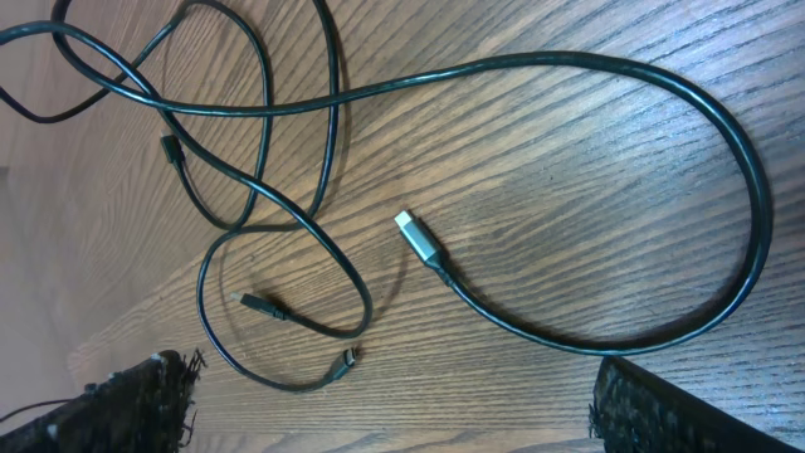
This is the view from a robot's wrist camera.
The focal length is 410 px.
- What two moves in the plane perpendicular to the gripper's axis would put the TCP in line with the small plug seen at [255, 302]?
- Left: 10.4 cm, then down: 10.1 cm.
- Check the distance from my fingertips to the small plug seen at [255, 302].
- Roughly 22.4 cm.
